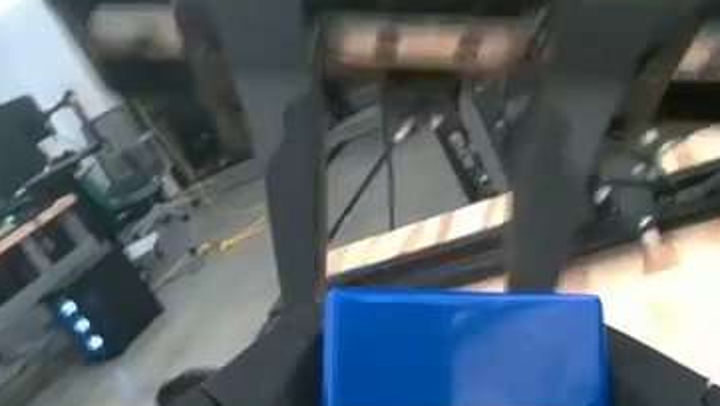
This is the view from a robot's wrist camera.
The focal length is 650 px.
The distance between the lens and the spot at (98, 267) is 3697 millimeters.
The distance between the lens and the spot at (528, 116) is 142 millimeters.
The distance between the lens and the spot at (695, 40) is 145 millimeters.
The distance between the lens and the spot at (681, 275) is 508 millimeters.
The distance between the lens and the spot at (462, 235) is 736 millimeters.
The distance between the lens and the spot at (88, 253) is 3902 millimeters.
